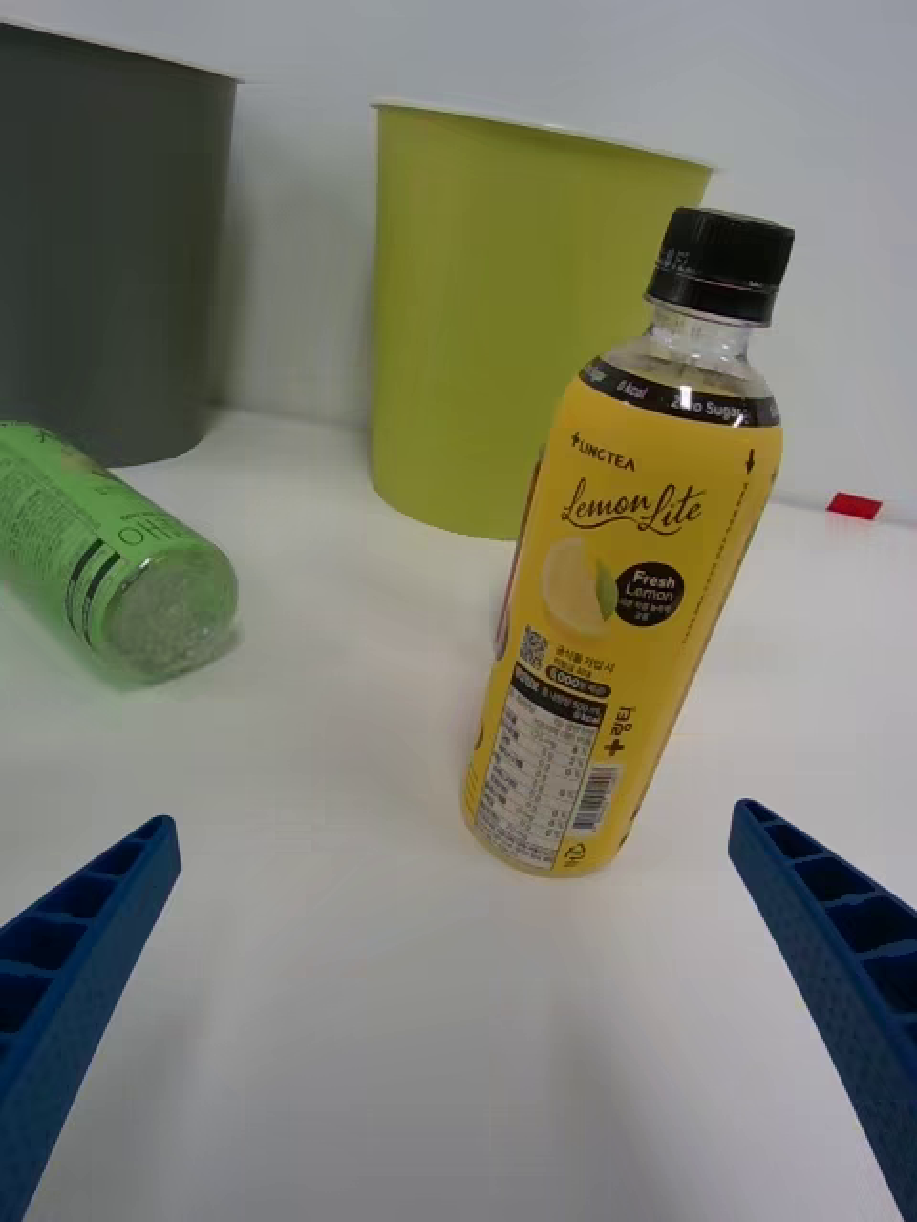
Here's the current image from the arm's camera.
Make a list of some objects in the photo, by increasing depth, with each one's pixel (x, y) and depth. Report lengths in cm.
1. yellow lemon tea bottle: [660, 463], 18.1 cm
2. green plastic bottle: [151, 598], 28.9 cm
3. lime green bin: [511, 256], 39.0 cm
4. dark gray bin: [113, 165], 39.2 cm
5. red object: [843, 503], 64.7 cm

